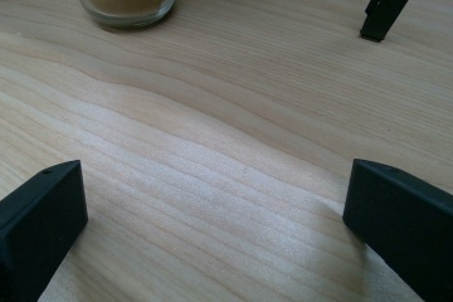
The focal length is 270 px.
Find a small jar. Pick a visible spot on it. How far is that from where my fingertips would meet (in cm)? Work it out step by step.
Where the fingertips would meet: at (209, 166), depth: about 11.2 cm
Small jar: at (122, 14), depth: about 14.8 cm
Forward = object depth - fingertip depth = 14.8 - 11.2 = 3.6 cm
Right of the fingertips: about -4.4 cm
Down from the fingertips: about -8.1 cm
Total distance = sqrt(forward^2 + right^2 + down^2) = sqrt(3.6^2 + (-4.4)^2 + (-8.1)^2) = 9.9 cm
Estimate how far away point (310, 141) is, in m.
0.110
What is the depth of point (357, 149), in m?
0.108
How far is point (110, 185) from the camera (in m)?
0.097
